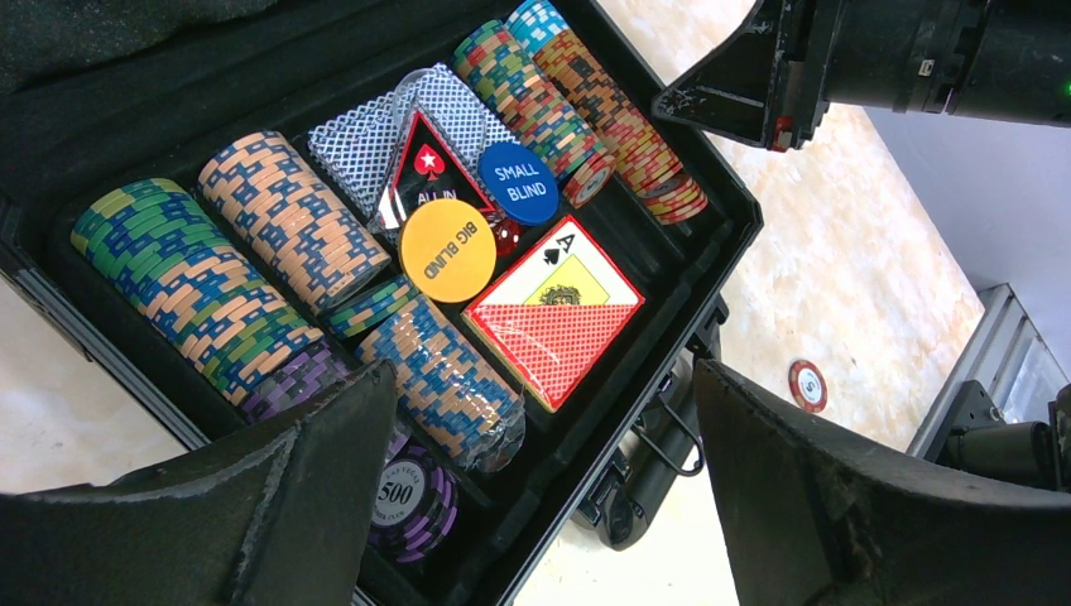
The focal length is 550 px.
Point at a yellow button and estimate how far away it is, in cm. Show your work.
Location: (447, 239)
Edge pixels: (412, 213), (484, 286)
Span in pixels = sqrt((484 - 412)^2 + (286 - 213)^2) = 103 px
Real span ≈ 4.6 cm
Depth = focal length * real span / span in pixels = 550 * 4.6 / 103 = 24.6 cm
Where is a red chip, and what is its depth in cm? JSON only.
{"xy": [805, 375], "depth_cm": 40.8}
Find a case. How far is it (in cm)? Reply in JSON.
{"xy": [120, 123], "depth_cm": 18.1}
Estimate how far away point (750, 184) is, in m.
0.45
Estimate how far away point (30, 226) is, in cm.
16.7
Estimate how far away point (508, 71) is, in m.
0.29
